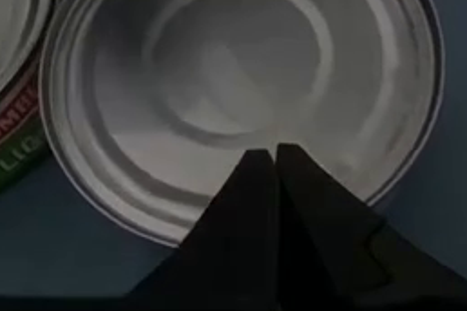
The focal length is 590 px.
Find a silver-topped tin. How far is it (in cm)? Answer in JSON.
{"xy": [247, 40], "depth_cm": 13.4}
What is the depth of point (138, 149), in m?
0.126
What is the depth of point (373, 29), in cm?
12.3
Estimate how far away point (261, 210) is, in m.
0.078
